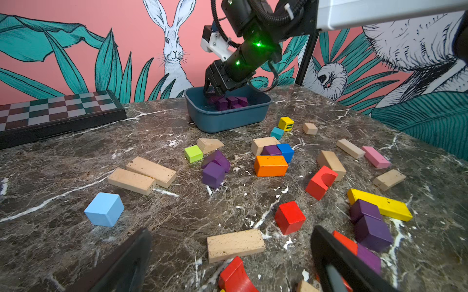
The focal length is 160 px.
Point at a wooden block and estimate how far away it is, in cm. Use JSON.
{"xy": [241, 243], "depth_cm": 21.4}
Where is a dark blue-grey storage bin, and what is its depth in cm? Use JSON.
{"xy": [212, 121], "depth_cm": 40.5}
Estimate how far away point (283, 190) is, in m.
0.31
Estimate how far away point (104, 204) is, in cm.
21.8
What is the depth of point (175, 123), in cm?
44.6
